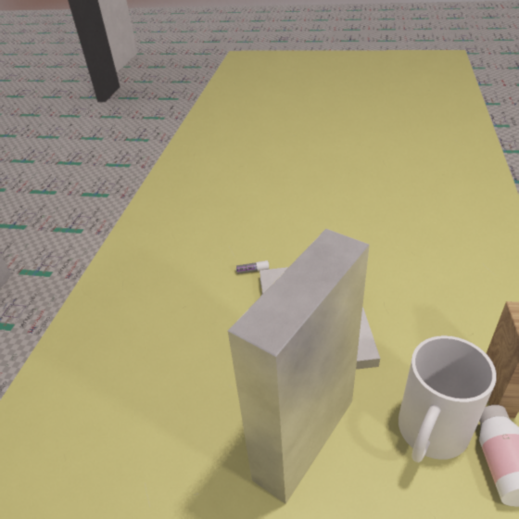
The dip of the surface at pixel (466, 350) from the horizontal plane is 90 degrees.
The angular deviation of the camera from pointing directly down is 49 degrees.
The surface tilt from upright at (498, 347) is 0 degrees.
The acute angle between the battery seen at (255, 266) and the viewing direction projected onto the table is 85 degrees.
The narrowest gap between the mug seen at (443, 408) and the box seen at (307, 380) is 0.055 meters.
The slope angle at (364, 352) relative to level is 0 degrees.
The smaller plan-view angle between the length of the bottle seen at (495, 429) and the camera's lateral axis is 90 degrees.
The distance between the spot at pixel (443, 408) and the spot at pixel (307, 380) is 0.149 meters.
